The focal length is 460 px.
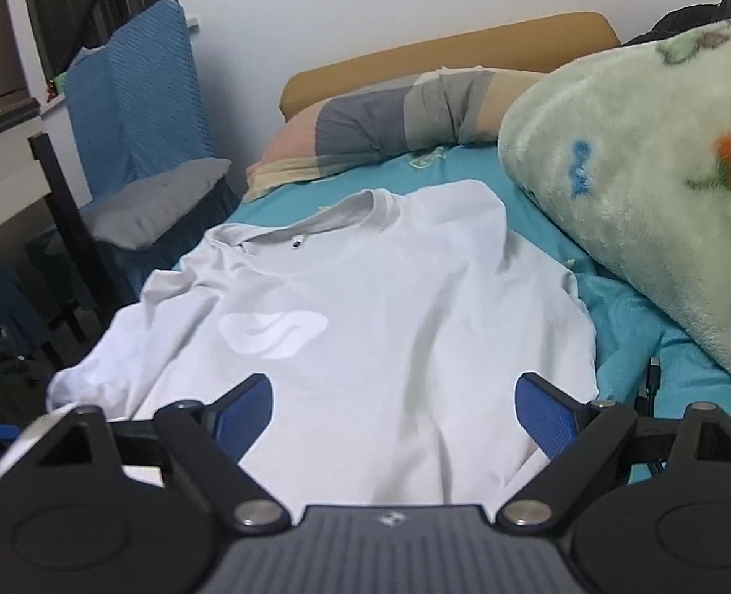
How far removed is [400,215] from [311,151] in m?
0.374

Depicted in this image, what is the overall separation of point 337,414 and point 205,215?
927 millimetres

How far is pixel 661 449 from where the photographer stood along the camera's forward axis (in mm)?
81

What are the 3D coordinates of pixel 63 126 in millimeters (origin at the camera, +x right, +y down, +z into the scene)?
(-1246, -667, 1486)

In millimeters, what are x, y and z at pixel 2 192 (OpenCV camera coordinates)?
(-677, -179, 640)

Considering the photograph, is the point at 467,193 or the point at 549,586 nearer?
the point at 549,586

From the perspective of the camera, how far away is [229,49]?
1.177 metres

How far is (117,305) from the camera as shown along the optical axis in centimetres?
94.1

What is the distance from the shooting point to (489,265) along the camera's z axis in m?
0.371

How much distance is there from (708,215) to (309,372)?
29.5 centimetres

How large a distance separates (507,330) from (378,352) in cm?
9.3

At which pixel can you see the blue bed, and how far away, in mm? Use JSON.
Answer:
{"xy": [665, 333], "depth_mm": 292}

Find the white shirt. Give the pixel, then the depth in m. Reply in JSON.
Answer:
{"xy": [387, 308], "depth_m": 0.367}

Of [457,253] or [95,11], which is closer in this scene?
[457,253]

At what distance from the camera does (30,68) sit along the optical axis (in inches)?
55.20

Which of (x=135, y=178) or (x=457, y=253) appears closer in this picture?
(x=457, y=253)

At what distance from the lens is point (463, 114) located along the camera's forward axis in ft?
2.346

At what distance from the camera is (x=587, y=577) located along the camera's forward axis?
4.3 centimetres

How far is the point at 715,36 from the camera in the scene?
23.1 cm
